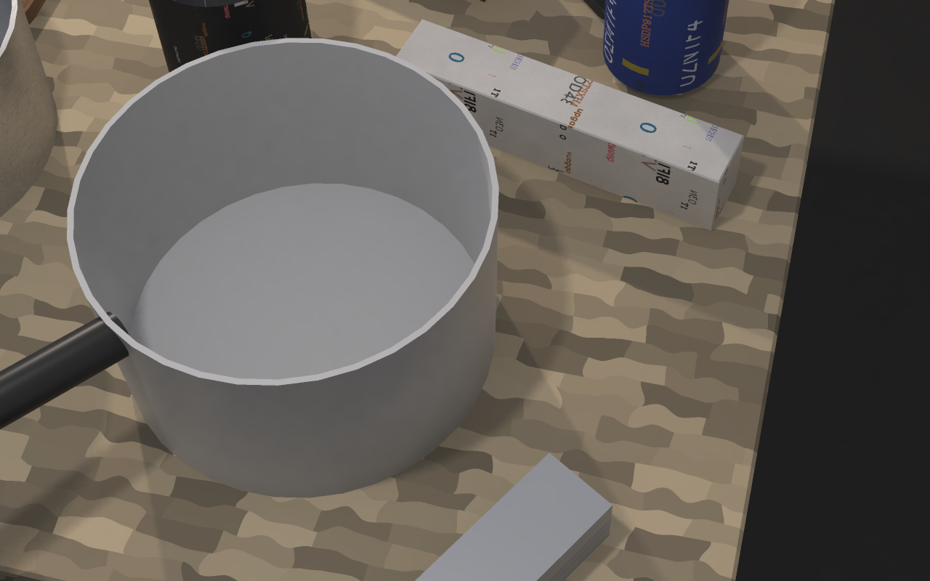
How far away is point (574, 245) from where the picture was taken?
2.771 feet

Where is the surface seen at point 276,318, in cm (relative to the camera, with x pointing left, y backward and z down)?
(9.9, -81.9, 1.5)

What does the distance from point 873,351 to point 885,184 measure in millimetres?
245

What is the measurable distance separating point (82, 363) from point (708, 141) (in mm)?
347

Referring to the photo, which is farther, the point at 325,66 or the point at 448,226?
the point at 448,226

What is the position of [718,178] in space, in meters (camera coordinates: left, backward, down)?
(-0.132, -0.812, -0.058)

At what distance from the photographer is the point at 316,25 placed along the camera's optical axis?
939mm

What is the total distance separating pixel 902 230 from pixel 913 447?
0.966 ft

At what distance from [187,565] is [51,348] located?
0.136 meters

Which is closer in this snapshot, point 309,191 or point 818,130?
point 309,191

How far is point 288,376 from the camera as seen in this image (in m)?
0.800

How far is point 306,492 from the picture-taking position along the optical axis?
761 millimetres

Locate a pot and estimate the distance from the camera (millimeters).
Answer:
(284,266), 837 millimeters

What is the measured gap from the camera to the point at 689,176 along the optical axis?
81.8 cm

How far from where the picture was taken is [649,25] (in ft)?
2.784

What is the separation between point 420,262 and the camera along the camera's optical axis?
0.836 m

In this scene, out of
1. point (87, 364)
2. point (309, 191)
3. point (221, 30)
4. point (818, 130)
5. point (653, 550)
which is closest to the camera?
point (87, 364)

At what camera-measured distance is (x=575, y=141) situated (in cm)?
84.2
